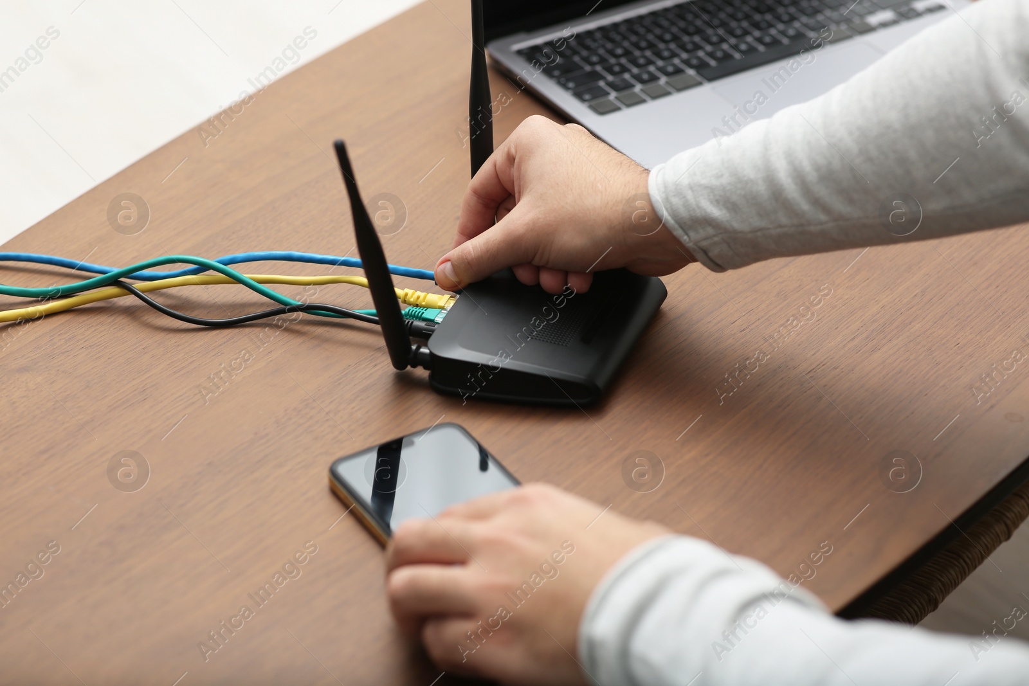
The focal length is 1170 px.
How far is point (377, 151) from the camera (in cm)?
71.8
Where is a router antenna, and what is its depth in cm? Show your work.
Pixel: (375, 269)
Edges: (337, 141), (406, 367)
Apparent size = √((406 - 337)² + (367 - 141)²) = 236 px
Real size ≈ 11.2 cm
Depth = focal length × real size / apparent size = 1170 × 11.2 / 236 = 55.5 cm
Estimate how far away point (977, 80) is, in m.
0.528
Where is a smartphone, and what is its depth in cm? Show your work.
Pixel: (417, 476)
Edges: (334, 493), (497, 462)
Apparent size = √((497 - 334)² + (493 - 462)²) = 166 px
Real size ≈ 7.5 cm
Depth = focal length × real size / apparent size = 1170 × 7.5 / 166 = 52.9 cm
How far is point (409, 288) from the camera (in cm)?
63.1
